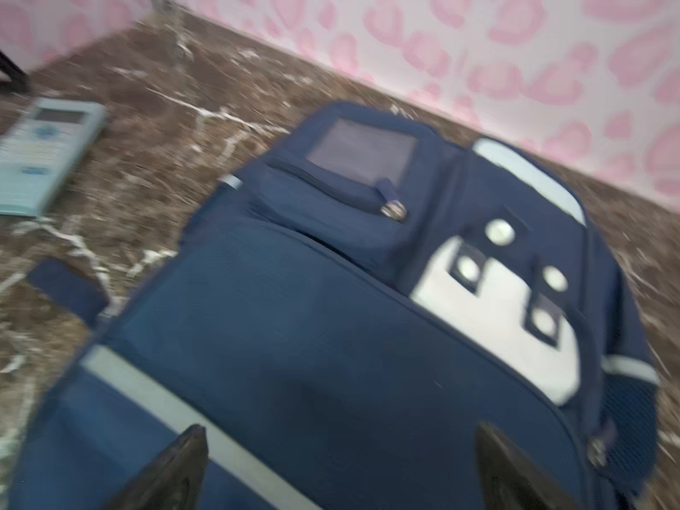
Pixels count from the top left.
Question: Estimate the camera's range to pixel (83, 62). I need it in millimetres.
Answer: That's 433 millimetres.

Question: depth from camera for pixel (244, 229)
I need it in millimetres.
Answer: Pixel (244, 229) sits about 173 millimetres away.

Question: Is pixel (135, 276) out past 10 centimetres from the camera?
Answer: yes

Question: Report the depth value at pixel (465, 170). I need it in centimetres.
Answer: Approximately 25.1 centimetres.

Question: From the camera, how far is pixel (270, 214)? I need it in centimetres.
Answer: 18.5 centimetres from the camera.

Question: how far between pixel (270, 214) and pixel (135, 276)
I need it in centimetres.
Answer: About 18.2 centimetres.

